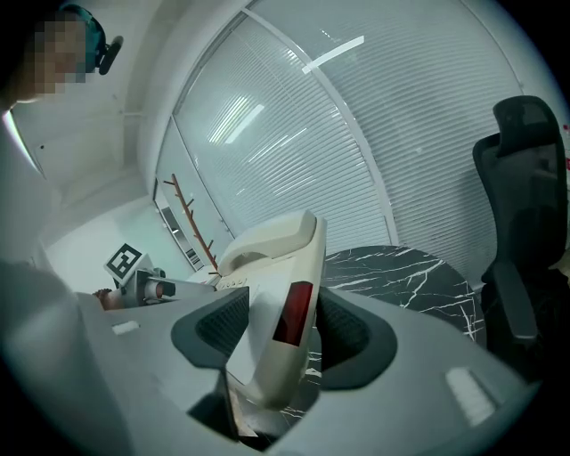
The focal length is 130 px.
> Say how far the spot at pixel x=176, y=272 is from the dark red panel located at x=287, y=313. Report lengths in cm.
368.4 centimetres.
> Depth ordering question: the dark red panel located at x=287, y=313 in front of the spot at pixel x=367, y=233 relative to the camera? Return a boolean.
True
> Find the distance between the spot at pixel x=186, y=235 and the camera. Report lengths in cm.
191.5 centimetres.
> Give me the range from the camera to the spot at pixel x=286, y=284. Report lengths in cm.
9.3 centimetres.
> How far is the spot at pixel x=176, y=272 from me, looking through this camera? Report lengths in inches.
100.1 inches.
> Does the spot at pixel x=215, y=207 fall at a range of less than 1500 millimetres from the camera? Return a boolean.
True
